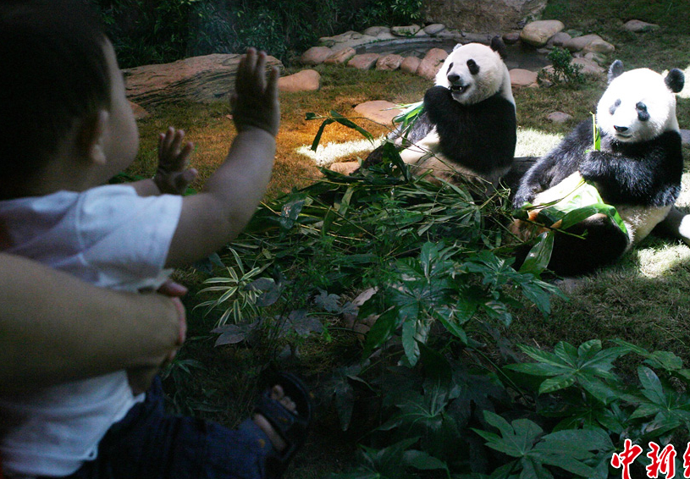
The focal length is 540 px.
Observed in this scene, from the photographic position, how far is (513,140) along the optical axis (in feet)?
10.5

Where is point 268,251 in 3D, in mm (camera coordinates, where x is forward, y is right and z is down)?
(2510, -359, 57)

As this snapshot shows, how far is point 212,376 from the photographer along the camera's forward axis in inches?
74.7

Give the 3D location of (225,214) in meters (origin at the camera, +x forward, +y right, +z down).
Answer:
(0.81, -0.18, -0.04)

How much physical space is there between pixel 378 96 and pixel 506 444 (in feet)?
13.3

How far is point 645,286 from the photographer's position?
2.53 m

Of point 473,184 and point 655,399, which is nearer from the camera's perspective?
point 655,399

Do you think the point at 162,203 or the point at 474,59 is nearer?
the point at 162,203

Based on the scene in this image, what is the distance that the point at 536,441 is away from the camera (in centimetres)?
149

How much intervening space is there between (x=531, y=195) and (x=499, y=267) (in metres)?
1.56

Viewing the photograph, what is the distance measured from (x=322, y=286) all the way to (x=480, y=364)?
61 centimetres

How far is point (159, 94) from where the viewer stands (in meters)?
4.10

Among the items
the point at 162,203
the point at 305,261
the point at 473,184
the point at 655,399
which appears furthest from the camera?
the point at 473,184

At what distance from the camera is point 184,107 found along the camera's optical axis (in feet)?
13.7

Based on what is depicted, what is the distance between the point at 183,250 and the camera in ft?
2.51

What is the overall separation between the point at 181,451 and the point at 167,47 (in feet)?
12.6

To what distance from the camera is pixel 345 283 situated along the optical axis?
198cm

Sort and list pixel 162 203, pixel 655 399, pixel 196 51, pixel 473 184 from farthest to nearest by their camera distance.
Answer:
pixel 196 51 > pixel 473 184 > pixel 655 399 > pixel 162 203

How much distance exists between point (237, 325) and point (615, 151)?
7.00 feet

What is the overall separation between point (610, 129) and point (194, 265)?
2.19 meters

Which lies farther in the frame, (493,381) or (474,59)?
(474,59)

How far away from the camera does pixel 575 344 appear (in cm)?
215

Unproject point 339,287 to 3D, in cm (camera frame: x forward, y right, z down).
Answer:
(211, -2, 19)
